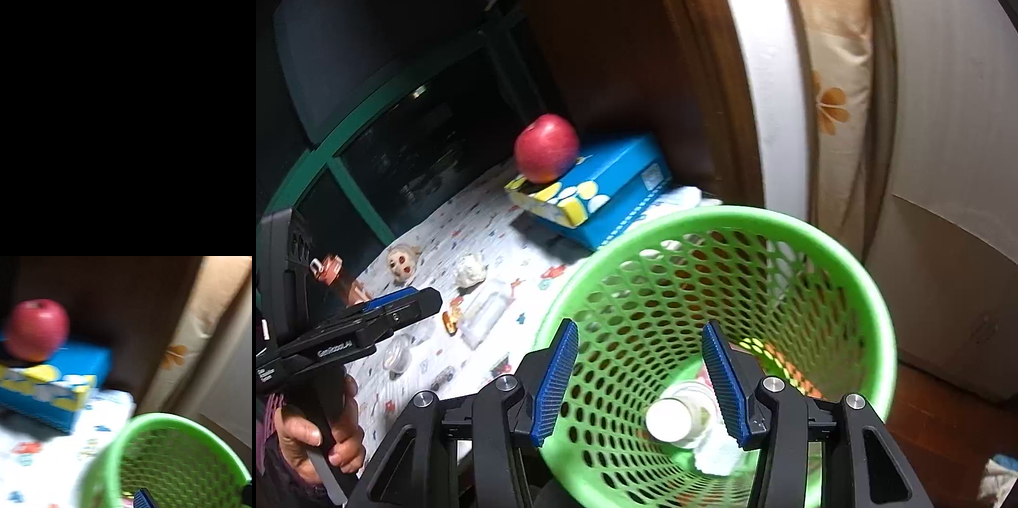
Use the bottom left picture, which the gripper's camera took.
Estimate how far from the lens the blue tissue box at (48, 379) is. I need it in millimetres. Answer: 265 mm
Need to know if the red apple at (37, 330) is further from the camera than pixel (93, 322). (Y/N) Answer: N
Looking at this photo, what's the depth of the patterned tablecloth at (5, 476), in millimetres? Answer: 220 mm
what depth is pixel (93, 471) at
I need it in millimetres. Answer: 269 mm
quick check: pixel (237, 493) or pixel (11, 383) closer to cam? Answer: pixel (11, 383)
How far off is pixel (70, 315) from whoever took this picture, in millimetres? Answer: 390 mm
